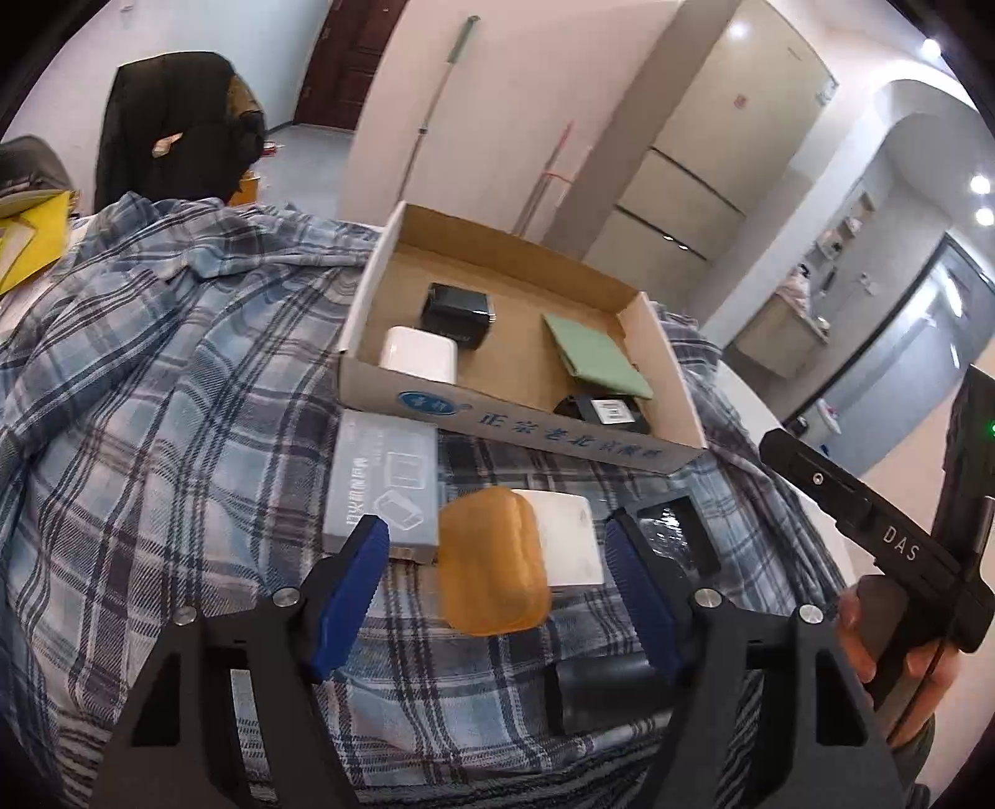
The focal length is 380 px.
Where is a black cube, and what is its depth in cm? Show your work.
Location: (458, 305)
Opposite edges: (424, 305), (490, 327)
Size in the image = sqrt((490 - 424)**2 + (327 - 305)**2) = 70 px
Real size ~ 4.4 cm
Distance = focal length * real size / size in the image = 380 * 4.4 / 70 = 23.9 cm
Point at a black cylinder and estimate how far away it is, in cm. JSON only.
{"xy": [597, 691], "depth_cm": 13.3}
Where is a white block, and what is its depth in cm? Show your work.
Location: (420, 355)
Opposite edges: (383, 344), (457, 363)
Size in the image = sqrt((457 - 383)**2 + (363 - 344)**2) = 76 px
Real size ~ 4.1 cm
Distance = focal length * real size / size in the image = 380 * 4.1 / 76 = 20.5 cm
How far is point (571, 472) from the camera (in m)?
0.230
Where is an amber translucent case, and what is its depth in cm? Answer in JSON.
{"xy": [492, 561], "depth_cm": 14.0}
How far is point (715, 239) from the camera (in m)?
1.160
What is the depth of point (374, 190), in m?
1.355
